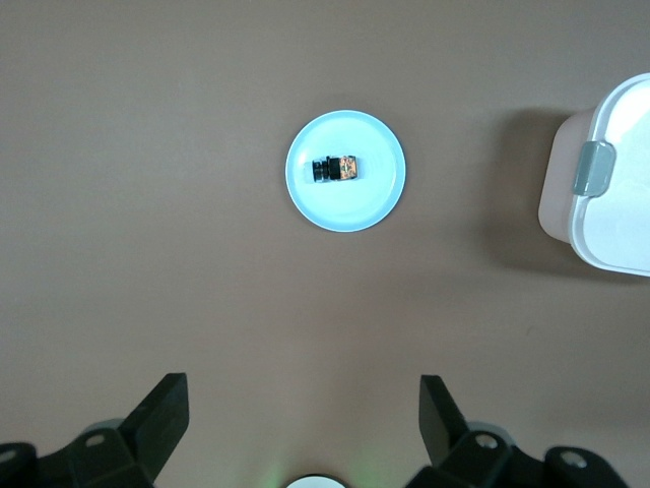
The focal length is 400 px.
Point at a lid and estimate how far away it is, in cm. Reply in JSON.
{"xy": [610, 212], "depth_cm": 48.2}
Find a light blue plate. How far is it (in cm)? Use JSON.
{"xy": [350, 205], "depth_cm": 63.1}
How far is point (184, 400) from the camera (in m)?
0.148
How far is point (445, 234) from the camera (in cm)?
64.3
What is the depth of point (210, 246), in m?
0.651
